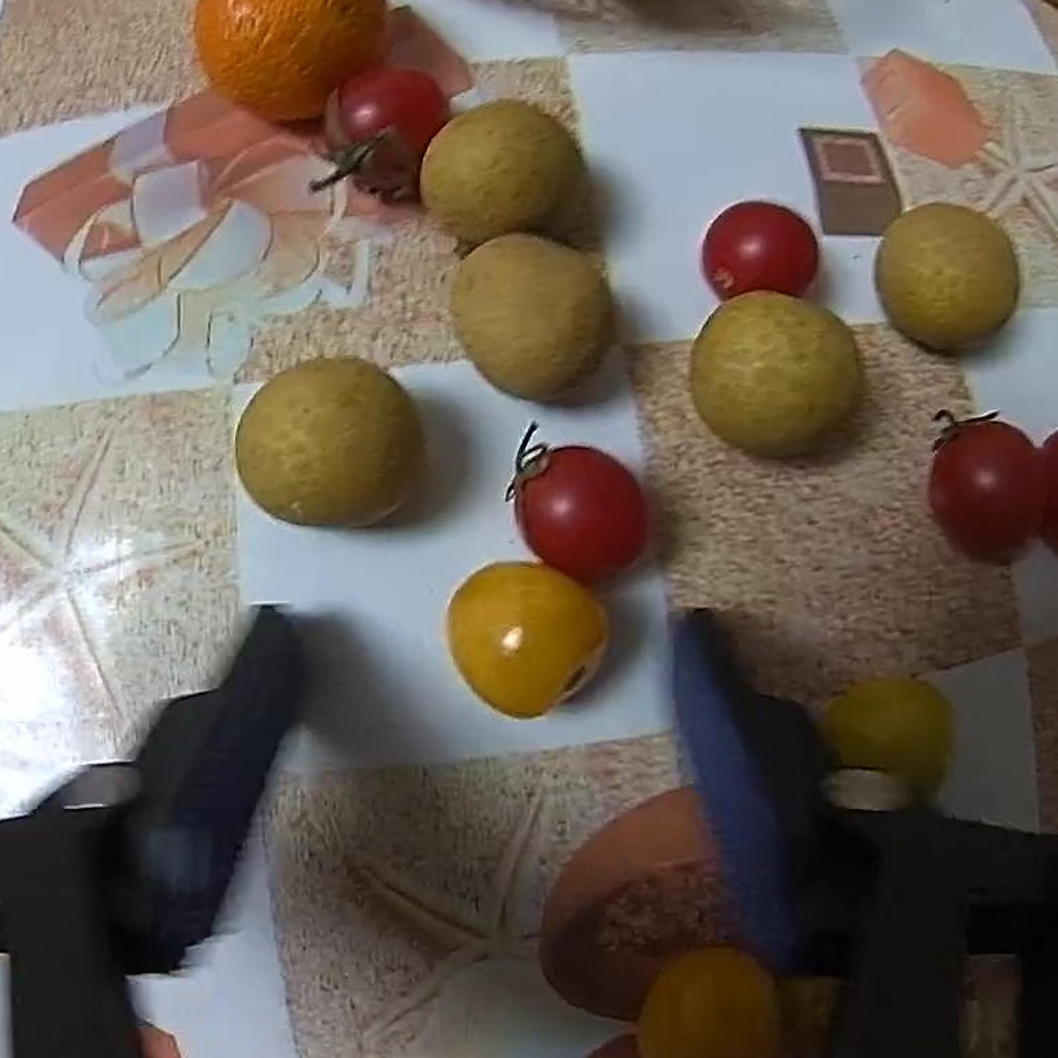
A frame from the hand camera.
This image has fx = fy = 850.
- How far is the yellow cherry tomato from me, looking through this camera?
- about 4.3 inches
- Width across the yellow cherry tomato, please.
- about 0.8 inches
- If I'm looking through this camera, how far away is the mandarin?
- about 5.2 inches
